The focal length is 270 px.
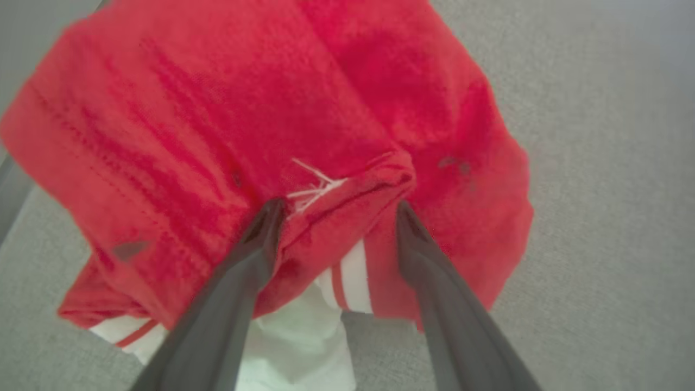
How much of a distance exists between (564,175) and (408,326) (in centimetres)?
12.5

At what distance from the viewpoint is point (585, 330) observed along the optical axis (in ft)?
0.46

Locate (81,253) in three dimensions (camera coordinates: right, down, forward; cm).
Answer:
(-14.0, 3.4, 13.4)

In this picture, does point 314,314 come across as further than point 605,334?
No

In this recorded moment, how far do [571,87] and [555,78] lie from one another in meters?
0.01

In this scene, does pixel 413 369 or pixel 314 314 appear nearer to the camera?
pixel 314 314

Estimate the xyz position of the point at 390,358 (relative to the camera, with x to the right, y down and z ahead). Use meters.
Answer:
(0.023, 0.087, 0.133)

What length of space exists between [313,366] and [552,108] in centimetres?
19.2

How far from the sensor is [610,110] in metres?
0.16

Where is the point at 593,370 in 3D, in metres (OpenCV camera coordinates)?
(0.142, 0.104, 0.140)

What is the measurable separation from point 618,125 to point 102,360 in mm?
331

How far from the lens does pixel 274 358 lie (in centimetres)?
10.6

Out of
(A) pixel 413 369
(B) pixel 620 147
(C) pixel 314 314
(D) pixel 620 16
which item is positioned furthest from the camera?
(D) pixel 620 16

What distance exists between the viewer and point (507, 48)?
16.0 cm

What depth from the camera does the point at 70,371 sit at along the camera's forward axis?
0.13 m

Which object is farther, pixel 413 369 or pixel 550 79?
pixel 550 79

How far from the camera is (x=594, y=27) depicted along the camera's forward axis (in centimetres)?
17.4

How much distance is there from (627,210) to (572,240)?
0.05 metres

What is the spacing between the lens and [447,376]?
58 millimetres

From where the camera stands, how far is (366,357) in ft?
0.43

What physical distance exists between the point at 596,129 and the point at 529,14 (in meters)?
0.09

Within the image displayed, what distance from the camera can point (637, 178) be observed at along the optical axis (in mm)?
157

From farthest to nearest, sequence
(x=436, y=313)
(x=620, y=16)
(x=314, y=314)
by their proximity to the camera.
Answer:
(x=620, y=16) > (x=314, y=314) > (x=436, y=313)
